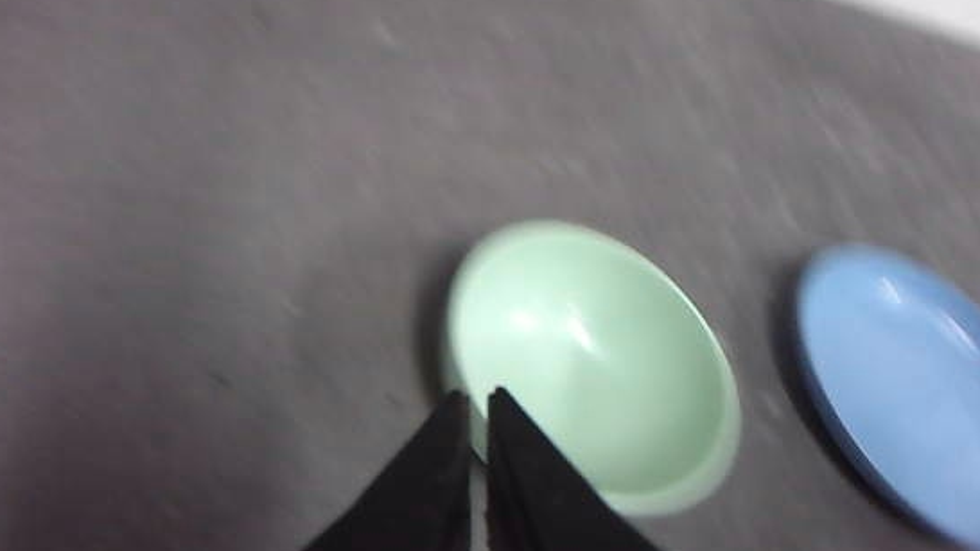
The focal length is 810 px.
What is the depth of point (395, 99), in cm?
48.3
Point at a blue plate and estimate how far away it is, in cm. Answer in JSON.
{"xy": [923, 388], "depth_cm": 50.5}
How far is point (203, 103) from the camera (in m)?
0.422
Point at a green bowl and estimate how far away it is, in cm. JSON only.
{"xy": [564, 316], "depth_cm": 40.6}
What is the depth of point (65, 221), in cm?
34.8
